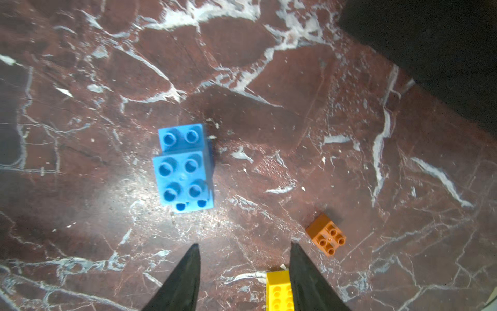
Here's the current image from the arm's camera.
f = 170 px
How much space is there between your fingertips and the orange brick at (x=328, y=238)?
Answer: The distance separating the orange brick at (x=328, y=238) from the fingertips is 6.1in.
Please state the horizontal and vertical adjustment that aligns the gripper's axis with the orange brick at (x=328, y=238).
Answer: The in-plane displacement from the gripper axis to the orange brick at (x=328, y=238) amounts to 3.9in to the right and 3.5in down.
